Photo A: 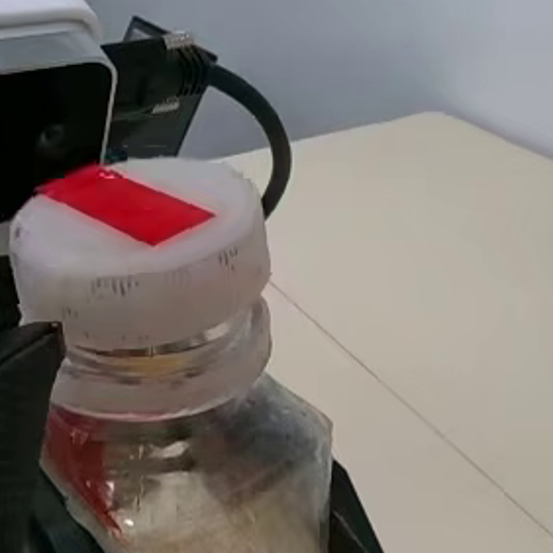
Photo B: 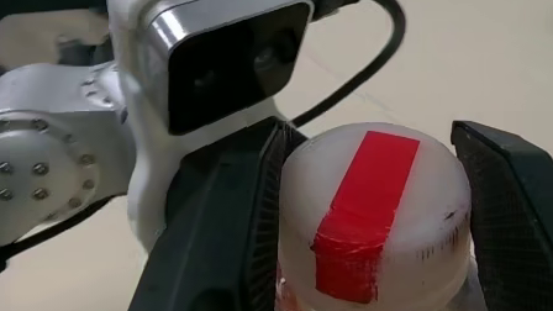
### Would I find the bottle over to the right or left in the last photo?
Right.

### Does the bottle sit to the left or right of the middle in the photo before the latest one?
Left.

